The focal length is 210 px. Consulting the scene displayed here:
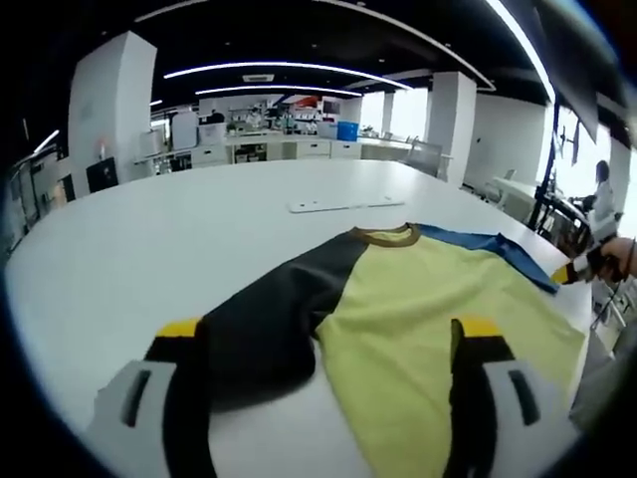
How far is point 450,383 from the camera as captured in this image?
128 mm

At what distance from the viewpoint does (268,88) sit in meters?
5.38

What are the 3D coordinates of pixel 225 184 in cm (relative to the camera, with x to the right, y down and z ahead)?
(-31.4, -15.0, 58.3)

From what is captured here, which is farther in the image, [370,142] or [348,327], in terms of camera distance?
[370,142]

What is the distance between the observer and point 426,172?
8.333ft

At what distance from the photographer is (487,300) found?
8.55 inches

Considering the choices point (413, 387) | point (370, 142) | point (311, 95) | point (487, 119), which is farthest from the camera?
point (311, 95)

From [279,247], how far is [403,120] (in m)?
6.34

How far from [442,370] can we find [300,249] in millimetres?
247

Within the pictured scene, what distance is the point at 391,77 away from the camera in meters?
4.54

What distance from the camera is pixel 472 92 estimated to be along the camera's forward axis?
120.49 inches

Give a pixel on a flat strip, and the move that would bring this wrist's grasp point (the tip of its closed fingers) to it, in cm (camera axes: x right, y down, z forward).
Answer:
(348, 204), offset (5.3, -11.7, 35.6)

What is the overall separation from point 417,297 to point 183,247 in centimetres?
35.7

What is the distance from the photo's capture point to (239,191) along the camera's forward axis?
529mm

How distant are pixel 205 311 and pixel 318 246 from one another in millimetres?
188

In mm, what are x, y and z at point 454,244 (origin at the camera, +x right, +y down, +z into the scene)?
(238, 21, 340)

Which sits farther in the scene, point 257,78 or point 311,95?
point 311,95

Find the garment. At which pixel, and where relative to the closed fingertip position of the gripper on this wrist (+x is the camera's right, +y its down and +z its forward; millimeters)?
[418, 299], offset (113, 29, 103)

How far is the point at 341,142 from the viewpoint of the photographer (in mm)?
2349
